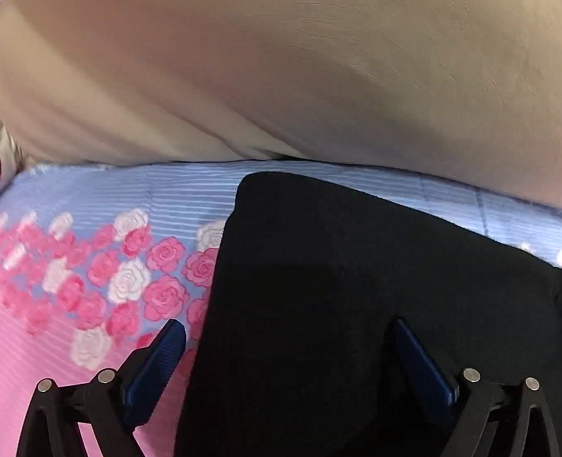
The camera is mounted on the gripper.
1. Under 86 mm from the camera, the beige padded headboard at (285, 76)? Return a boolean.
False
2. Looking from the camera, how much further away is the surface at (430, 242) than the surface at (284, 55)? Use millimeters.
20 mm.
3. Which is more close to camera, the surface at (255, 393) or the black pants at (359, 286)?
The surface at (255, 393).
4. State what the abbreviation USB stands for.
Universal Serial Bus
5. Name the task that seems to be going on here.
Handling or folding a dark cloth item
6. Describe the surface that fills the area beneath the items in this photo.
It is a pink and blue cloth, like a bedsheet, printed with pink and white roses.
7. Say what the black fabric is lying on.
The black fabric is lying on a pink and blue sheet with a rose print.
